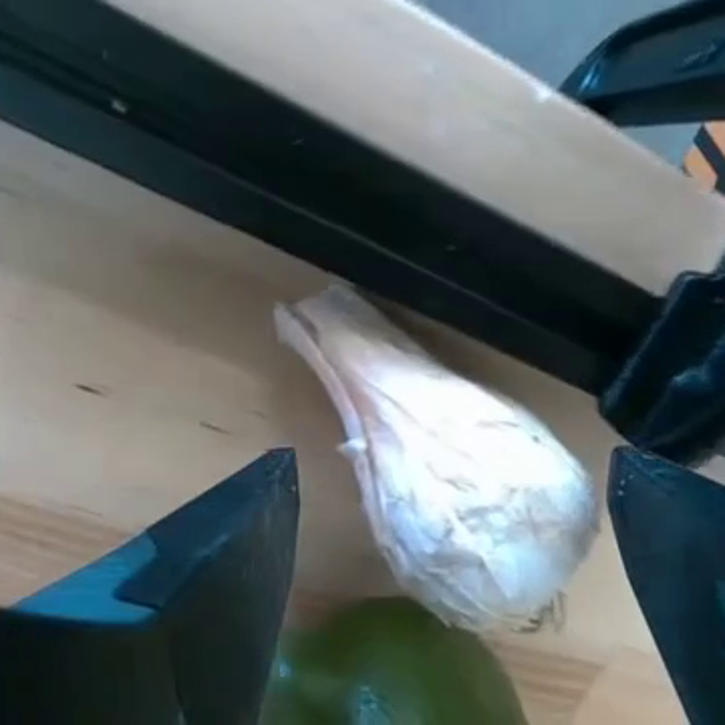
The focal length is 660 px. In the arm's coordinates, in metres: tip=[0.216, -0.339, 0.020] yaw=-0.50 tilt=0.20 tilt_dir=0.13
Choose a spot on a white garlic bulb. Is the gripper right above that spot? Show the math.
White garlic bulb: at (452, 484)
Spot straight below the gripper: (469, 474)
Gap right in the image ~ -0.005 m
Gap up in the image ~ 0.003 m
Image right, in the arm's axes = (cos(yaw), sin(yaw)) = (cos(-0.50), sin(-0.50)) = (0.878, -0.479)
Image up, in the arm's axes = (-sin(yaw), cos(yaw)) = (0.479, 0.878)
Move = gap right * image right + gap up * image up = -0.005 * (0.878, -0.479) + 0.003 * (0.479, 0.878) = (-0.003, 0.005) m
New position = tip + move = (0.216, -0.339) + (-0.003, 0.005) = (0.213, -0.334) m
Length of the move = sqrt((-0.003)**2 + 0.005**2) = 0.006 m
Lined up (within 0.02 m)? 0.006 < 0.02, so yes
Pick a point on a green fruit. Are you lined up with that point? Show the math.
Green fruit: at (393, 661)
Spot straight below the gripper: (469, 474)
Gap right in the image ~ -0.012 m
Gap up in the image ~ -0.038 m
Image right, in the arm's axes = (cos(yaw), sin(yaw)) = (cos(-0.50), sin(-0.50)) = (0.878, -0.479)
Image up, in the arm's axes = (-sin(yaw), cos(yaw)) = (0.479, 0.878)
Move = gap right * image right + gap up * image up = -0.012 * (0.878, -0.479) + (-0.038) * (0.479, 0.878) = (-0.029, -0.028) m
New position = tip + move = (0.216, -0.339) + (-0.029, -0.028) = (0.187, -0.367) m
Length of the move = sqrt((-0.029)**2 + (-0.028)**2) = 0.040 m
Lined up (within 0.02 m)? 0.040 >= 0.02, so no
